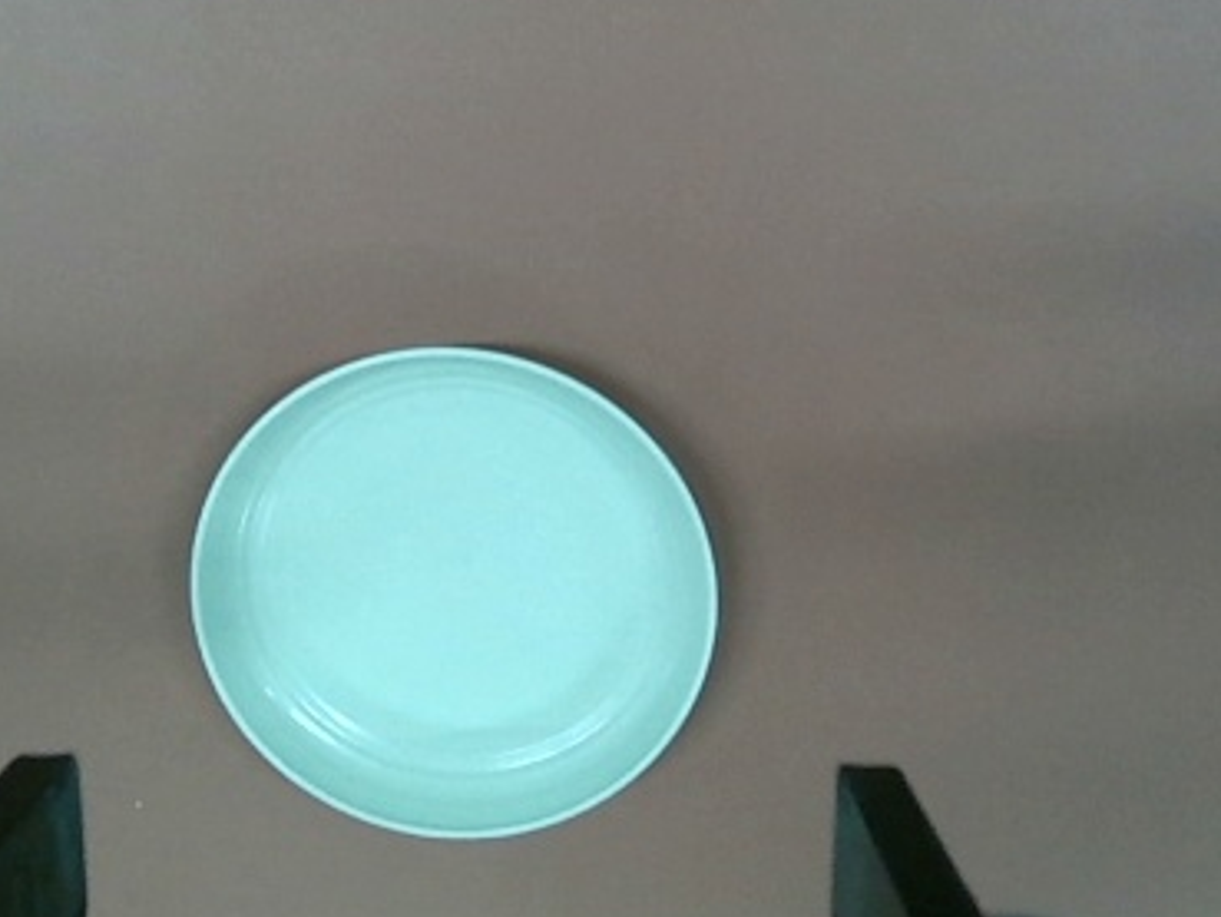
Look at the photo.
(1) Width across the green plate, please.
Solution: ~7.9 inches
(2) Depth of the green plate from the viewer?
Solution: ~19.7 inches
